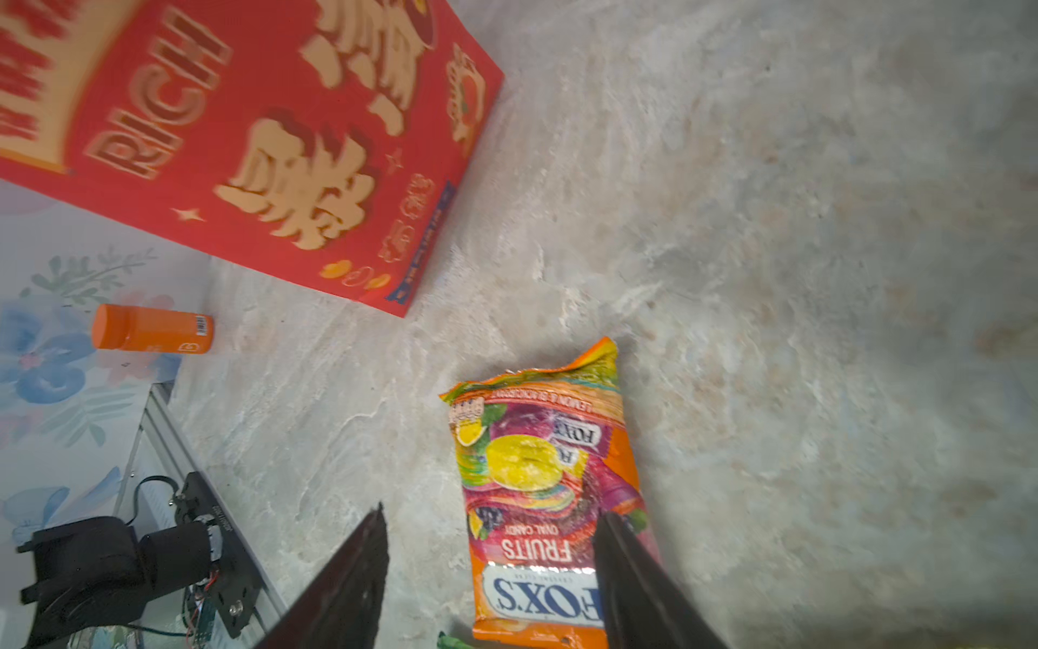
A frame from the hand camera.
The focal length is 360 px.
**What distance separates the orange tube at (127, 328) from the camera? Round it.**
Roughly 43 centimeters.

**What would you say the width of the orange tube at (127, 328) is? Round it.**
About 5 centimeters.

